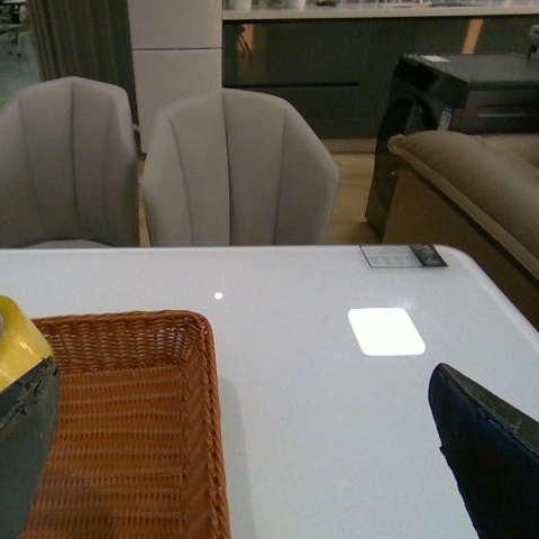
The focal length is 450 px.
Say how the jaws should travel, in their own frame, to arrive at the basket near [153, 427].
left by 66 mm, down by 302 mm and forward by 248 mm
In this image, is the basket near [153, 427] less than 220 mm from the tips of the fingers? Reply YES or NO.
NO
